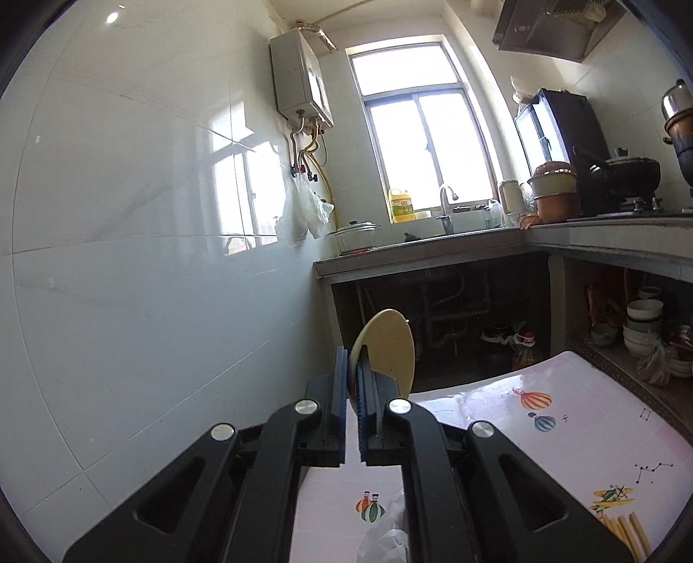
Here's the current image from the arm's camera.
Is the surface at <274, 72> more in the foreground than the surface at <501, 483>? Yes or no? Answer: no
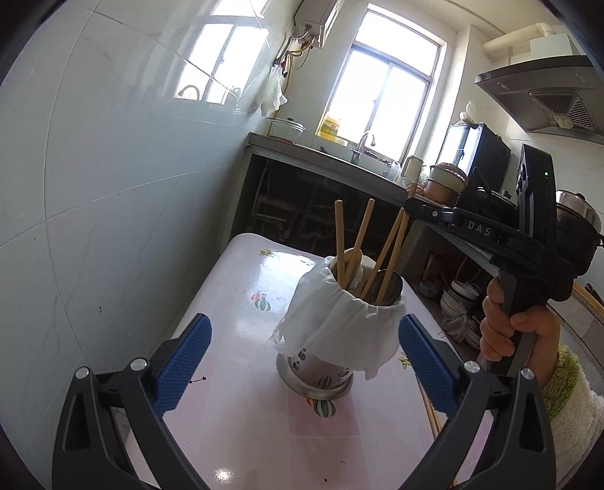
Is the surface at <460, 188> more in the foreground than the surface at <248, 314>? Yes or no? Answer: no
